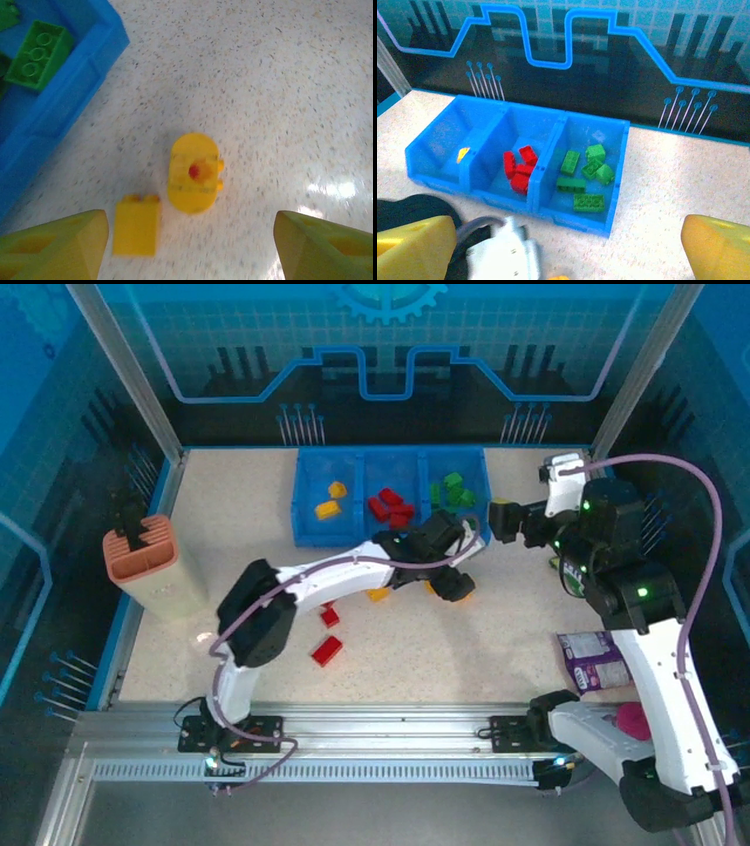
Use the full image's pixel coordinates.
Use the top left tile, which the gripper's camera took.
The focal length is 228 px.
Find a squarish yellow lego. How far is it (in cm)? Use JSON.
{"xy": [136, 225], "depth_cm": 16.7}
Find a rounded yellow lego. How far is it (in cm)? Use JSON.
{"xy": [193, 172], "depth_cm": 17.4}
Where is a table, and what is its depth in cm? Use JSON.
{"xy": [280, 87], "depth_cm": 22.2}
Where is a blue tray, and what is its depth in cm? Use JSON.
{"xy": [70, 87], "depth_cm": 17.0}
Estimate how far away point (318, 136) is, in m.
0.21
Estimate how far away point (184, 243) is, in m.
0.19
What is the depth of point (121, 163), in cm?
20.8
